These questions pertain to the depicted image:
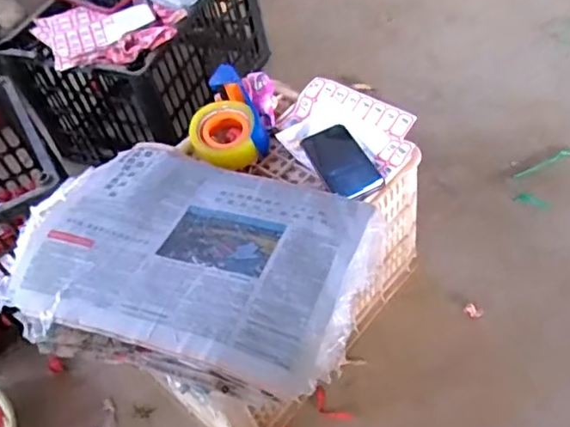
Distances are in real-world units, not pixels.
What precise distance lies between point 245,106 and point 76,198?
0.272 meters

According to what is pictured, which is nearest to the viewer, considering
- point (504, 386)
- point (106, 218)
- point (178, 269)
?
point (178, 269)

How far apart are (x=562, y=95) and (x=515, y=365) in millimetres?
557

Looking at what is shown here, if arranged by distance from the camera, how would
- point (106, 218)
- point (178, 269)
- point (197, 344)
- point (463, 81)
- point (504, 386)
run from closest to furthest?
point (197, 344) < point (178, 269) < point (106, 218) < point (504, 386) < point (463, 81)

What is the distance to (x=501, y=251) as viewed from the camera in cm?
98.1

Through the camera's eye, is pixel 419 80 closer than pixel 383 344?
No

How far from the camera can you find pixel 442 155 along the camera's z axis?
1.212 meters

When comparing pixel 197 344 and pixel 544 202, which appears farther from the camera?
pixel 544 202

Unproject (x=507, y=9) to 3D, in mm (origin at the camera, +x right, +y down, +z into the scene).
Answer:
(557, -510, 1377)

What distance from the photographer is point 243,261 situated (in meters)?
0.654

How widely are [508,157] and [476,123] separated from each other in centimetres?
11.8

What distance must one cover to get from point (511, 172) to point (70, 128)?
92.7cm

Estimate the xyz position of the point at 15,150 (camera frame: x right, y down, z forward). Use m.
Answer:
(-0.527, -0.123, 1.142)

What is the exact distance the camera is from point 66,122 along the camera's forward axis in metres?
1.230

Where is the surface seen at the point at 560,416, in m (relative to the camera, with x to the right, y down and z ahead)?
(0.413, 0.304, 0.818)

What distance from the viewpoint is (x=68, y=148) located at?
1274 millimetres

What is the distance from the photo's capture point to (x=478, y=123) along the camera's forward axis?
119.5cm

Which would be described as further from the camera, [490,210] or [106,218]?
[490,210]

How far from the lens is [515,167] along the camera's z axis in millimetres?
1098

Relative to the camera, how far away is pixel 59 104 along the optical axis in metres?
1.201

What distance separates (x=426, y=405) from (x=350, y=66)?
0.846m

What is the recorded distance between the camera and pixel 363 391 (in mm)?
870

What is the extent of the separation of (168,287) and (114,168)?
240 mm
